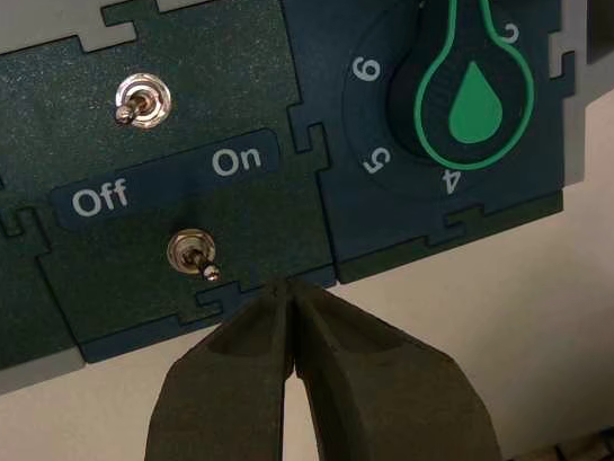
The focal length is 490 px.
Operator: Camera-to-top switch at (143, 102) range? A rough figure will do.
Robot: The distance from the camera to the top switch at (143, 102) is 6 in.
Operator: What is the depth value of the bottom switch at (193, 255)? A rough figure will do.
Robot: The depth of the bottom switch at (193, 255) is 7 in.
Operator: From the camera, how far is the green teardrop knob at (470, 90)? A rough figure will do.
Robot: The camera is separated from the green teardrop knob at (470, 90) by 6 in.
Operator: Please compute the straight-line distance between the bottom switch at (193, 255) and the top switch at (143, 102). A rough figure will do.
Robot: The estimated distance from the top switch at (143, 102) to the bottom switch at (193, 255) is 2 in.
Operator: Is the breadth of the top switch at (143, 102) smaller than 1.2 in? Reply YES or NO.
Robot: YES
